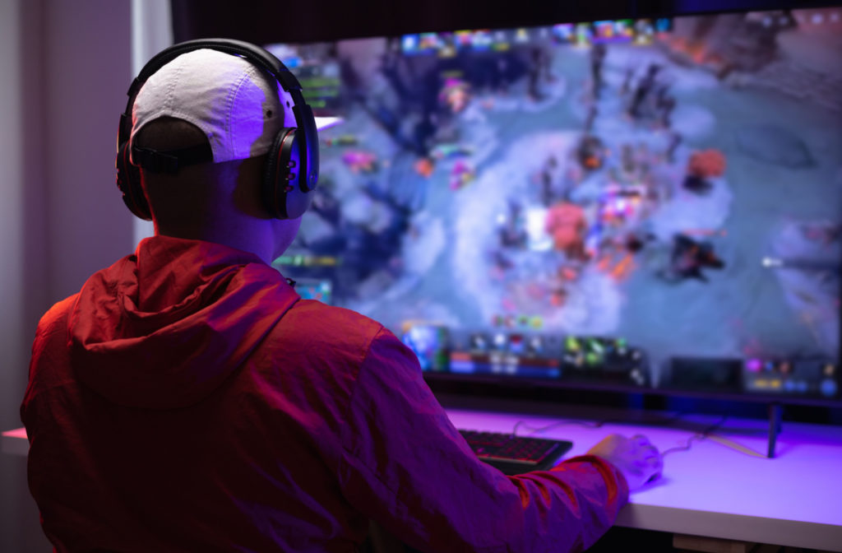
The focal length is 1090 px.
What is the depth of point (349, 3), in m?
2.00
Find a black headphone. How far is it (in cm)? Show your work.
Pixel: (281, 155)
Endpoints: (119, 130), (316, 145)
Apparent size = √((316 − 119)² + (145 − 130)²) = 198 px
True size ≈ 21.1 cm
Distance from the camera = focal length × true size / apparent size = 1090 × 21.1 / 198 = 116.2 cm
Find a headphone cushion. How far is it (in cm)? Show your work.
Pixel: (284, 178)
Endpoints: (284, 128), (284, 218)
Apparent size = 218 − 128 = 90 px
True size ≈ 9.5 cm
Distance from the camera = focal length × true size / apparent size = 1090 × 9.5 / 90 = 115.1 cm
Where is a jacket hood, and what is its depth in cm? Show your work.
Pixel: (173, 320)
Endpoints: (71, 360), (282, 278)
Apparent size = √((282 − 71)² + (360 − 278)²) = 226 px
True size ≈ 22.0 cm
Distance from the camera = focal length × true size / apparent size = 1090 × 22.0 / 226 = 106.1 cm
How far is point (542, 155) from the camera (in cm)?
179.1
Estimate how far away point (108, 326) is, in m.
1.09
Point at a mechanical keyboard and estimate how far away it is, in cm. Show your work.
Pixel: (515, 451)
Endpoints: (468, 444), (567, 451)
Apparent size = √((567 − 468)² + (451 − 444)²) = 99 px
True size ≈ 13.5 cm
Distance from the camera = focal length × true size / apparent size = 1090 × 13.5 / 99 = 148.6 cm
